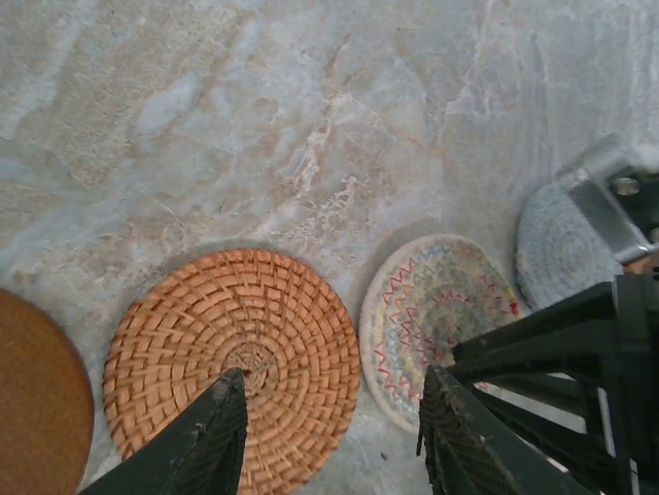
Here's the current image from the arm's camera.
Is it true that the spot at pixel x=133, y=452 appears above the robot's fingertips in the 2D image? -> no
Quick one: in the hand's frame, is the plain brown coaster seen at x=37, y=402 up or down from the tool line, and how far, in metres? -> 0.033 metres down
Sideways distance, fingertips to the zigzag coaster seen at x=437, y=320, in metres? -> 0.055 metres to the right
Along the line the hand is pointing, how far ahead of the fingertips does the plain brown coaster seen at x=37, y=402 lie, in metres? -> ~0.024 metres
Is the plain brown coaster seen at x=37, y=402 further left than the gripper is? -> yes
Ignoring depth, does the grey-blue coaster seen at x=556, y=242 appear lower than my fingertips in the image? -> no
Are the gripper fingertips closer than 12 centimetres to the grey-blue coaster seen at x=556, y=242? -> no
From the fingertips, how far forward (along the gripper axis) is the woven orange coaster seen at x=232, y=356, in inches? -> ~2.3 inches
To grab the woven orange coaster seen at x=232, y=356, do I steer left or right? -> left
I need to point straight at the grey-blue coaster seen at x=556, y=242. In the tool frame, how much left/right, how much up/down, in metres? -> 0.147 metres to the right / 0.044 metres down
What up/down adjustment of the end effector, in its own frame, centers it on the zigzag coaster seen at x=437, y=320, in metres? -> 0.058 metres down
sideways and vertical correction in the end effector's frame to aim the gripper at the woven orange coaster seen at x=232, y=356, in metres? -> 0.041 metres to the left / 0.043 metres down
